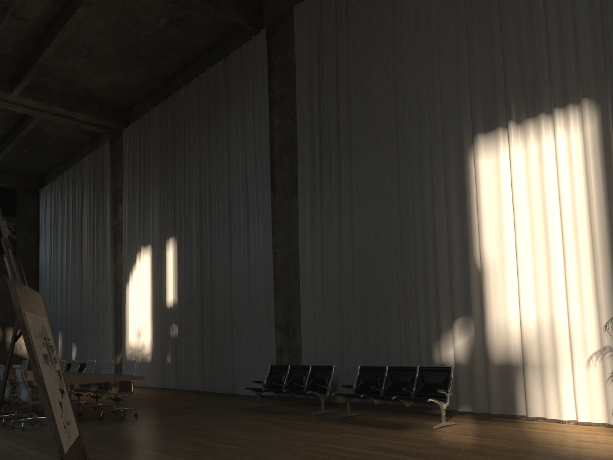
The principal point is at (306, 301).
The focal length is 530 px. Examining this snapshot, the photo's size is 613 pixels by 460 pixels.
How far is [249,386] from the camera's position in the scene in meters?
12.3

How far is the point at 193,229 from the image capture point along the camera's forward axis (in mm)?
14430

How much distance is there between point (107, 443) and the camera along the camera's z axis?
22.6 ft

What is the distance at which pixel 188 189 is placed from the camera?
1462cm

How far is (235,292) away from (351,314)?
387 cm

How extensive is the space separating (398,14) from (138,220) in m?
10.4

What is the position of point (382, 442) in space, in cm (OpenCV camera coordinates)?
(92, 172, 637)

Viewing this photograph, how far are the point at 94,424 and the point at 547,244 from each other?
299 inches

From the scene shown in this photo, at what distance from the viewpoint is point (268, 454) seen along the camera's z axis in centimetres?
587

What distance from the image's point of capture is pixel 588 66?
718 cm

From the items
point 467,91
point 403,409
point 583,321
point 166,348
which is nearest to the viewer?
point 583,321

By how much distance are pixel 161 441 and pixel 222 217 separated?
298 inches

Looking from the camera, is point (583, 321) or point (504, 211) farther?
point (504, 211)

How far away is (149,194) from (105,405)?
8.15m

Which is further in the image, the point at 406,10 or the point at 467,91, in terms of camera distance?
the point at 406,10

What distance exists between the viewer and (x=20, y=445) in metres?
6.96

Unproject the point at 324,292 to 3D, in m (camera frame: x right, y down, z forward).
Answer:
(0.37, -0.17, 10.67)

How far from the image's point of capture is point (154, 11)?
12.7 metres

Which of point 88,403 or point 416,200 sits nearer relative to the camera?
point 416,200

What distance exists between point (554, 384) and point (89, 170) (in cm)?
1821

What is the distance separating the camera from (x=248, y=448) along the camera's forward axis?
246 inches

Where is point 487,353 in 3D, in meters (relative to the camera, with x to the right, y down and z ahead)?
(2.75, 0.79, 8.00)

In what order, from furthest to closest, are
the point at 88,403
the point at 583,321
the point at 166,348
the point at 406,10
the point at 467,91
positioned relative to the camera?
1. the point at 166,348
2. the point at 88,403
3. the point at 406,10
4. the point at 467,91
5. the point at 583,321
